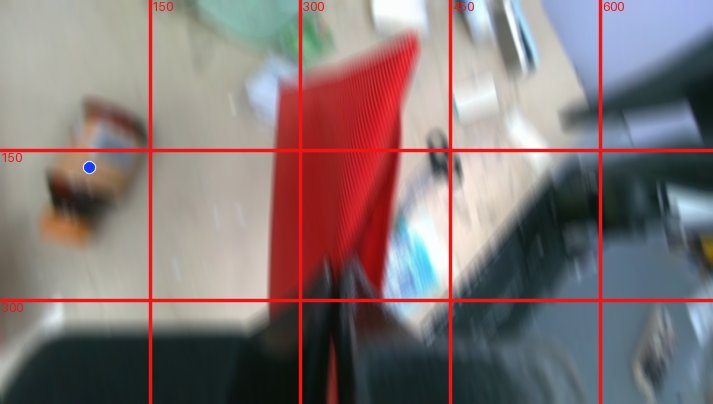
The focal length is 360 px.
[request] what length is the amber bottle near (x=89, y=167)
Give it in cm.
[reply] About 9.8 cm
